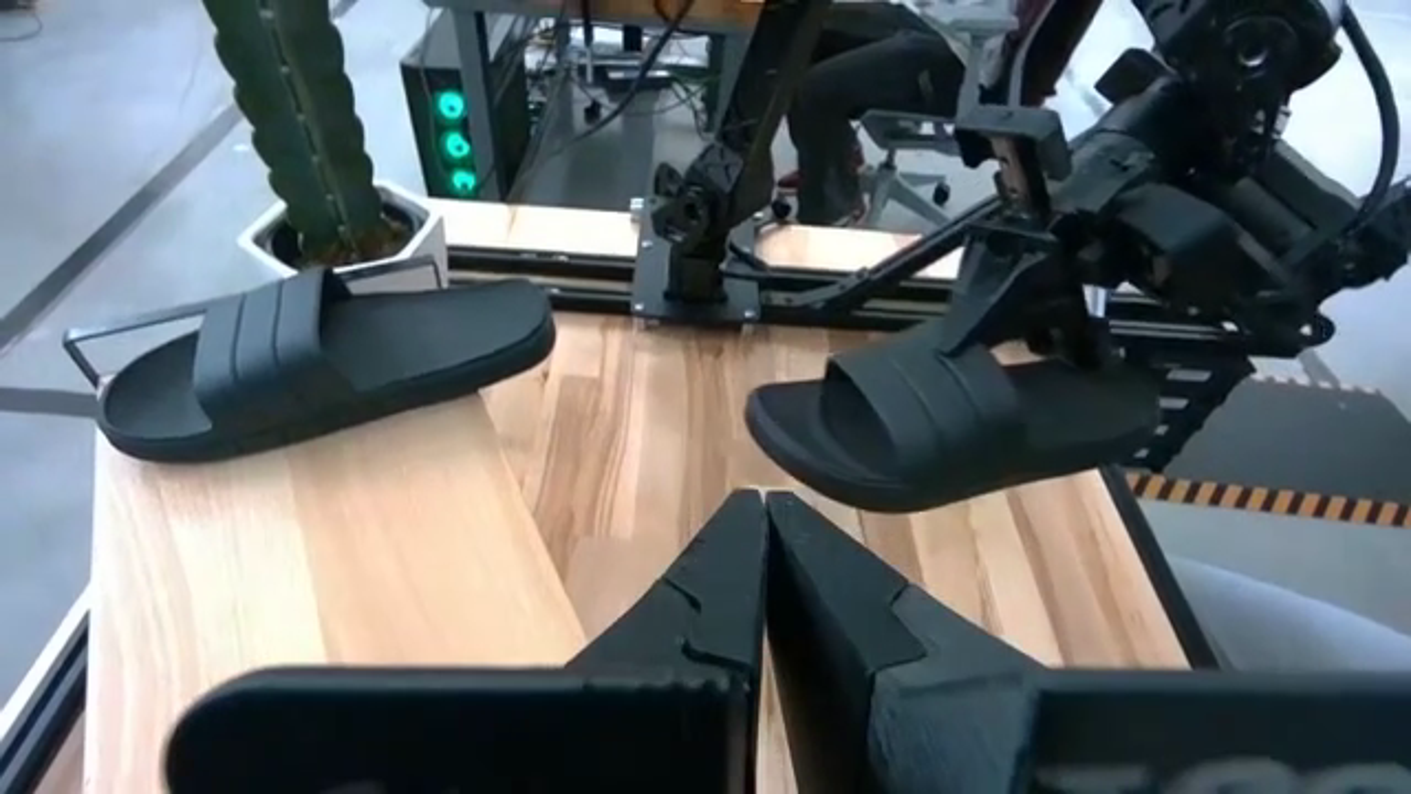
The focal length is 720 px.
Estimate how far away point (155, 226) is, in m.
2.25
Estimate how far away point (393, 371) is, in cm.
39.4
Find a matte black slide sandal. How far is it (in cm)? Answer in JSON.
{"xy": [311, 360], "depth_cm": 35.4}
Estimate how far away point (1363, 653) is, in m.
0.72
